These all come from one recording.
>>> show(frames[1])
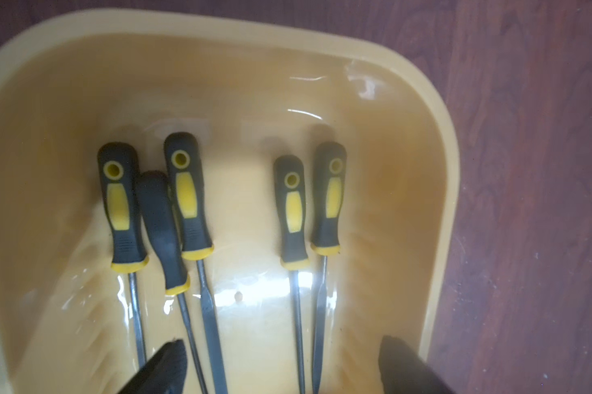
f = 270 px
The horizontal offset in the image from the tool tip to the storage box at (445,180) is 2.5 inches right.
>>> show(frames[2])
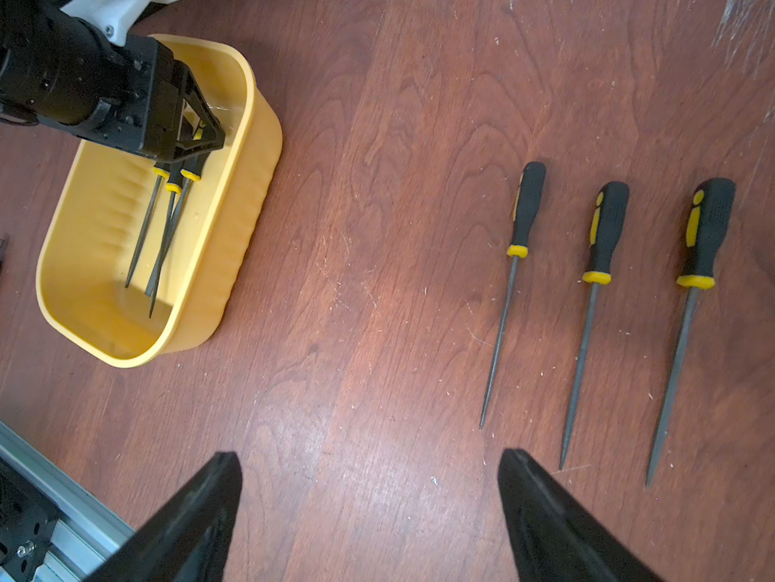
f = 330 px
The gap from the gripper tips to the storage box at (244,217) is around 9.1 inches.
